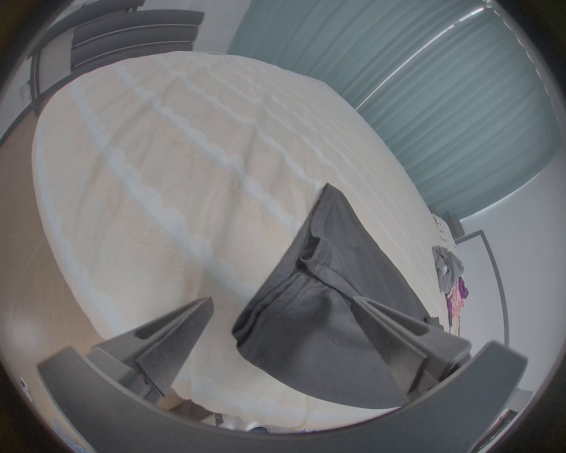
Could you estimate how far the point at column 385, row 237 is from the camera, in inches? It's 10.2 inches away.
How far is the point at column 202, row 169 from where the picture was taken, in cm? It's 12.0 centimeters away.
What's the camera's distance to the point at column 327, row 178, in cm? 22.0 centimeters.
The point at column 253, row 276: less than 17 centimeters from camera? yes
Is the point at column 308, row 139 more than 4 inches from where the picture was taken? yes
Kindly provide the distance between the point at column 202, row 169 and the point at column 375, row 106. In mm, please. Approximately 1621 millimeters.
